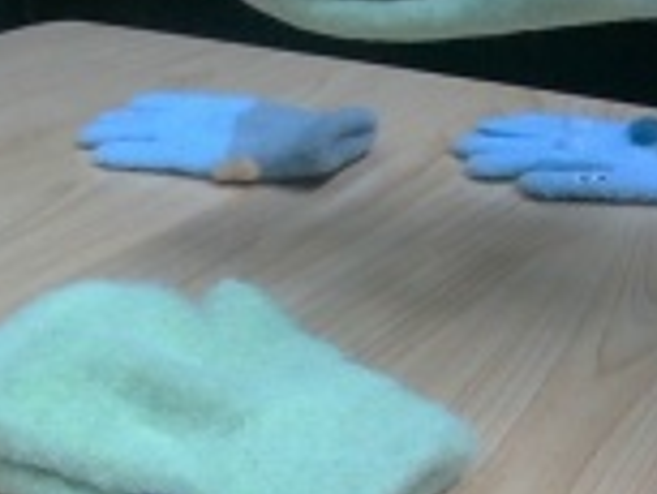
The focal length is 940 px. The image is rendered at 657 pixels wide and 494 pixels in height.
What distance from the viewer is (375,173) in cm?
38.1

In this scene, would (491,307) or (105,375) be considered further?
(491,307)

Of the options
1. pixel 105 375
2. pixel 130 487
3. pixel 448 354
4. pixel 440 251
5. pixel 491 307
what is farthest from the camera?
pixel 440 251

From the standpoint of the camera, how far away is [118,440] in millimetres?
190

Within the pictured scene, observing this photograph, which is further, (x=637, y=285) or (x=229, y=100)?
(x=229, y=100)

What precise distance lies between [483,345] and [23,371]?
124 millimetres

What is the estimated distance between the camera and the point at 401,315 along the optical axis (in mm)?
276

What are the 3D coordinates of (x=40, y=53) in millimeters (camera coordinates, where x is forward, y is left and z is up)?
(572, 176, 117)

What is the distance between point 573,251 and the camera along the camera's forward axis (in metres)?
0.317

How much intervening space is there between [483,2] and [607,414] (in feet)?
0.356

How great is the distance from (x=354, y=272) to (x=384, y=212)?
0.171 ft

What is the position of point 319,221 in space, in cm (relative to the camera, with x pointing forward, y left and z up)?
(33.9, 0.3, 0.9)

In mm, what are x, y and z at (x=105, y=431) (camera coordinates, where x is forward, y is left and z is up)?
(193, 47, -39)

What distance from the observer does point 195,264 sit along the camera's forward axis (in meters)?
0.307

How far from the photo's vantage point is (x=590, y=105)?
1.556 feet

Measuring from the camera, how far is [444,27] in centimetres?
24.9

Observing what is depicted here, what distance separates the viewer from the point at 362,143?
0.389 m

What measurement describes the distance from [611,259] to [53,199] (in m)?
0.206

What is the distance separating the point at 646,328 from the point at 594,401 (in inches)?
1.71

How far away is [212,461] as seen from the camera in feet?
0.611

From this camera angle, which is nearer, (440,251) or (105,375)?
(105,375)

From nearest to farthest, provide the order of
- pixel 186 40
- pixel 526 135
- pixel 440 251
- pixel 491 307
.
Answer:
pixel 491 307
pixel 440 251
pixel 526 135
pixel 186 40

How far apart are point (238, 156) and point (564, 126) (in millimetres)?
140
